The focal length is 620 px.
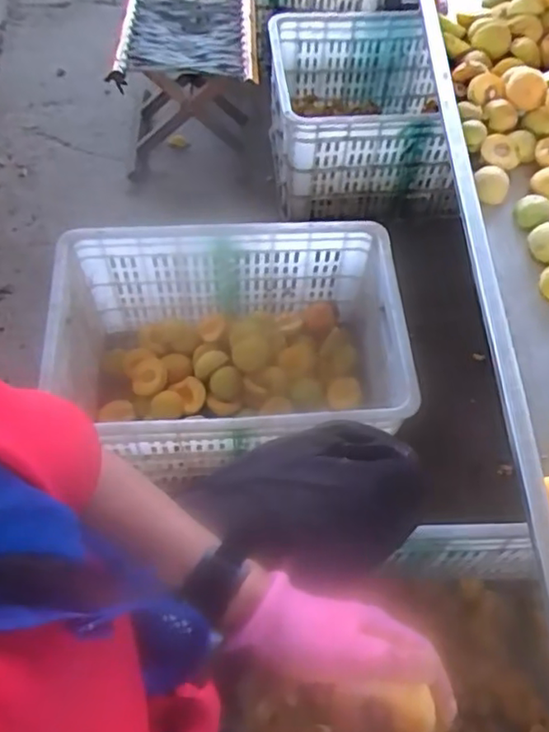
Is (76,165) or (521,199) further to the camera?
(76,165)

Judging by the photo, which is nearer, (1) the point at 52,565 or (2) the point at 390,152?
(1) the point at 52,565

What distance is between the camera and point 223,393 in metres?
1.11

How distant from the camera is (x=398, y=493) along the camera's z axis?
2.165ft

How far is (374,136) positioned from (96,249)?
23.14 inches

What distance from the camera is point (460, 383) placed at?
1.07 metres

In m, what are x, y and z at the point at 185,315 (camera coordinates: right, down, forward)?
(-0.170, -0.097, 1.197)

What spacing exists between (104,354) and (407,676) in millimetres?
906

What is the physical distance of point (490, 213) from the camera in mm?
917

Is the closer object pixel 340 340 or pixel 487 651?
pixel 487 651

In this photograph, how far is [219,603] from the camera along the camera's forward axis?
1.518ft

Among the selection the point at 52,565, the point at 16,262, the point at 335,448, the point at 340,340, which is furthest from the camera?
the point at 16,262

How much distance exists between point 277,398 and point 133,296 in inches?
12.81

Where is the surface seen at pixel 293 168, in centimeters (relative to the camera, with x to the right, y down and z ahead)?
(4.0, -40.9, 129.7)

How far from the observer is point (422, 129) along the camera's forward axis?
4.007 feet

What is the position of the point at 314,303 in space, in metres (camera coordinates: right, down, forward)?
(0.077, -0.120, 1.202)

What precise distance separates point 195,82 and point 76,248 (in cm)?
64.7

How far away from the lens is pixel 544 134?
38.59 inches

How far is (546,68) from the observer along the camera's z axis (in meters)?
1.05

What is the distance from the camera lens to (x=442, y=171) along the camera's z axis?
4.384 ft

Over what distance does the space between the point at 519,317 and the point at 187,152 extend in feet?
3.57

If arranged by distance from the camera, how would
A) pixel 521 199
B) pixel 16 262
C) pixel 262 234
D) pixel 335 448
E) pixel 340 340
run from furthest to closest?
pixel 16 262 > pixel 340 340 > pixel 262 234 > pixel 521 199 > pixel 335 448

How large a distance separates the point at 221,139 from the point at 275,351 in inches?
26.70
